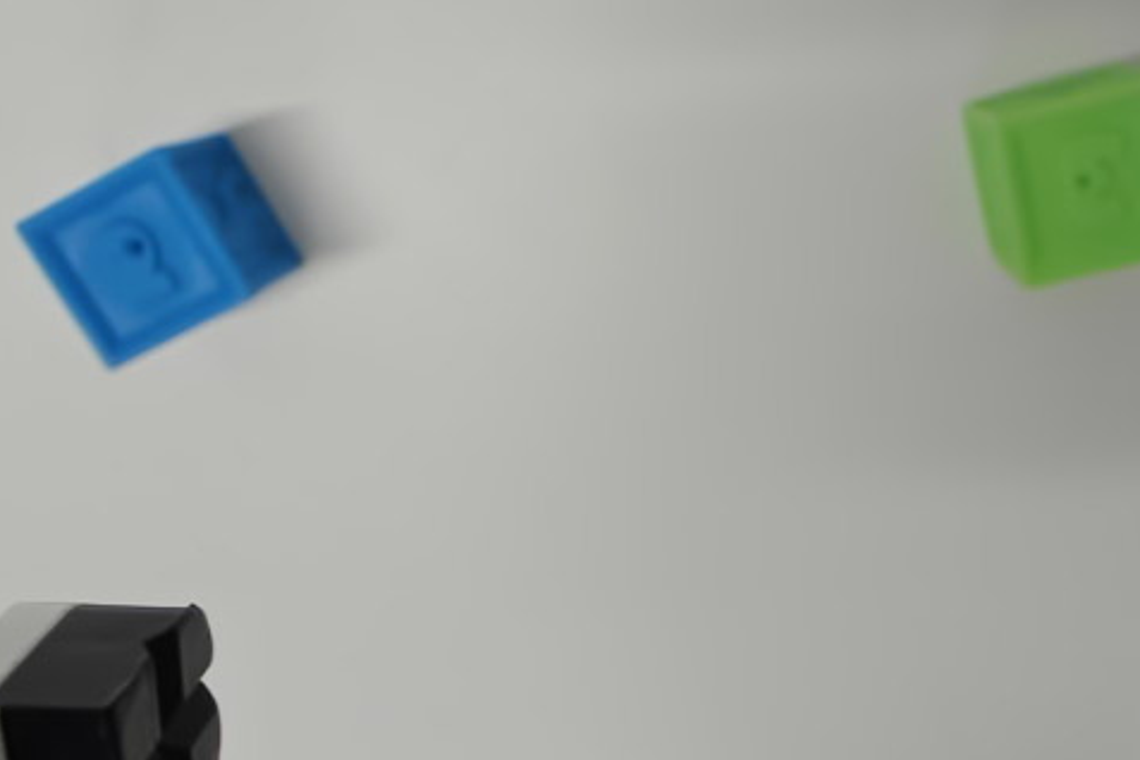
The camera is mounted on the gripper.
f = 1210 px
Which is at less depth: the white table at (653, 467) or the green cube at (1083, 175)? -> The green cube.
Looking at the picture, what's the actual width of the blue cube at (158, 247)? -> 73 mm.
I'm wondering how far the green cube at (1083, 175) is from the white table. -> 185 mm.
